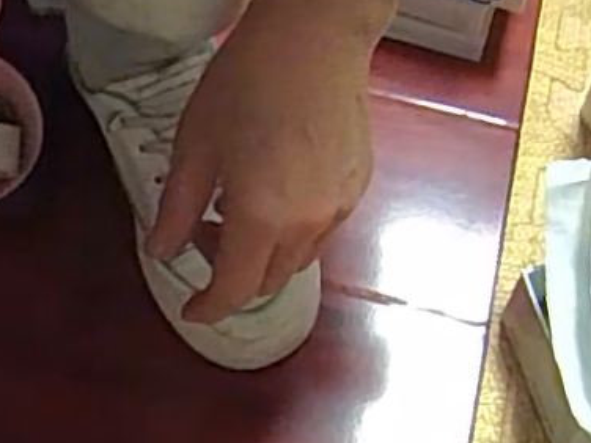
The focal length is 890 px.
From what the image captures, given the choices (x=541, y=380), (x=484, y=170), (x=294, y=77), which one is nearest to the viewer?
(x=294, y=77)

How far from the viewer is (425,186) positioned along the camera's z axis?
23.44 inches

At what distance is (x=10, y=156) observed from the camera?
53.2 cm

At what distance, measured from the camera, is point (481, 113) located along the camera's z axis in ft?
1.979

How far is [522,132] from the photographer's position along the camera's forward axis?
574 millimetres

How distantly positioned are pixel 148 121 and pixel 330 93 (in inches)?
6.28

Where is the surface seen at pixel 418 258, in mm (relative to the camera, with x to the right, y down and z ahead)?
(79, 24, 571)

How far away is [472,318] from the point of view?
53.8cm

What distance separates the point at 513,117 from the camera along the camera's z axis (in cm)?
59.1

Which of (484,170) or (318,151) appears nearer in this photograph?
(318,151)

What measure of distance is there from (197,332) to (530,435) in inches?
7.36

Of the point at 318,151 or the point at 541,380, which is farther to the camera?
the point at 541,380

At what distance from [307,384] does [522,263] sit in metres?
0.145

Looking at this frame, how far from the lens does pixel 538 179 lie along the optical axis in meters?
0.547

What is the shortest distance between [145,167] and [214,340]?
99 mm

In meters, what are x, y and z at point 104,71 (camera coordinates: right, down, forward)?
(-0.096, -0.077, 0.469)

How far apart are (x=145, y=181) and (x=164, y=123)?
1.31 inches

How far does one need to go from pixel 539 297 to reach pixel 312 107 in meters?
0.175

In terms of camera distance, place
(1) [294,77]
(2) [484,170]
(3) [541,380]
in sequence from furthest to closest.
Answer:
(2) [484,170]
(3) [541,380]
(1) [294,77]

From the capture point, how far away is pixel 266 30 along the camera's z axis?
0.340 m

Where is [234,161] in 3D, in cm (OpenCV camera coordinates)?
(-2.3, -2.4, 35.2)

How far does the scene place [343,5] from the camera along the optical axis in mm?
337
